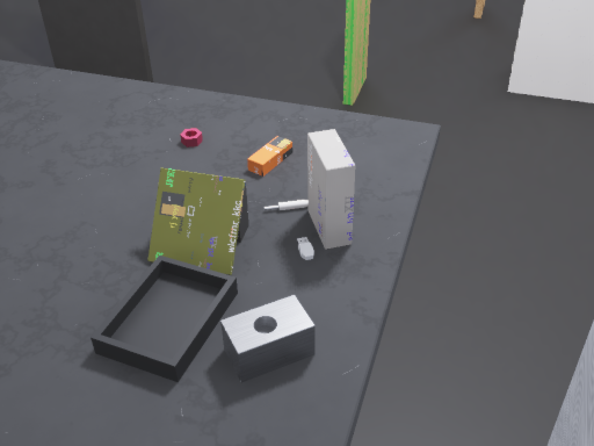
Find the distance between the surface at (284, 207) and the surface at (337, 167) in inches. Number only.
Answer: 5
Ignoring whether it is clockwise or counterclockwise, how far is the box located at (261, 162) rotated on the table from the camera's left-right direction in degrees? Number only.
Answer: 55
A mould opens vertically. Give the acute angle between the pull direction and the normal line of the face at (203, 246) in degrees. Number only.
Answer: 51
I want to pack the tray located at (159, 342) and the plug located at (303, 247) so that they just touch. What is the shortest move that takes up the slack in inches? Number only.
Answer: 3
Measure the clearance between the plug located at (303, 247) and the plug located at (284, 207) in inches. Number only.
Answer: 2
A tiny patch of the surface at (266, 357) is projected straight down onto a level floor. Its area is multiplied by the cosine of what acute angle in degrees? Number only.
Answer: 90
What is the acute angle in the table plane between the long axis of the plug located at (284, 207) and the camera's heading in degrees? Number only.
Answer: 80
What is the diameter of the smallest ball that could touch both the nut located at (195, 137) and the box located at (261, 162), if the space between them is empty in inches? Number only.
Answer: 4
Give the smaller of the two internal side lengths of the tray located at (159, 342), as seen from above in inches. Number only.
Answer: 3
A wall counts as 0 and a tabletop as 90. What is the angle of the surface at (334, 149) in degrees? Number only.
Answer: 90
